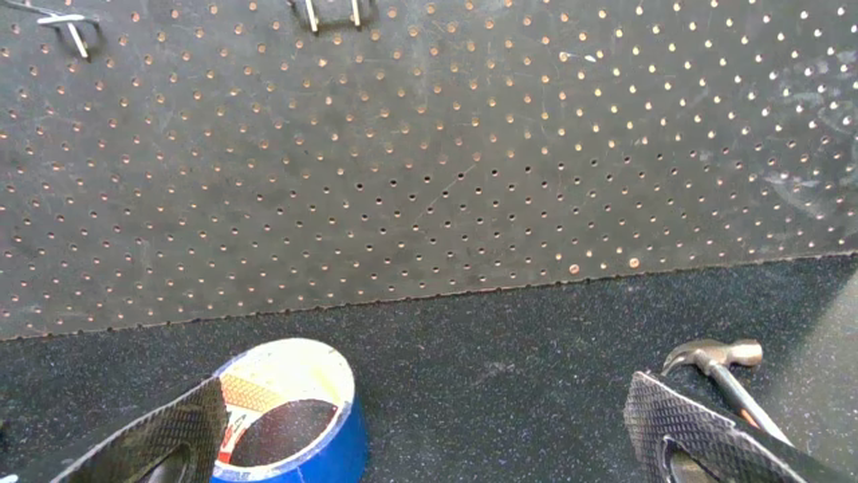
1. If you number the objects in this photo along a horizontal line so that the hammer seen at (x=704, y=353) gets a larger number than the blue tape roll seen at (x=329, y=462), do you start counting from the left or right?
Left.
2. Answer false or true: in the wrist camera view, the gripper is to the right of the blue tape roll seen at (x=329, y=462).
True.
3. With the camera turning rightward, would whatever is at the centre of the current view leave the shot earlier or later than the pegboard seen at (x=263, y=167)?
Later.
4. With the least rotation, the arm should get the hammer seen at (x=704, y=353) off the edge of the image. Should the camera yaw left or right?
Left.
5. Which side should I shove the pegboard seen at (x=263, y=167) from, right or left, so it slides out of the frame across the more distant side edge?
Left.
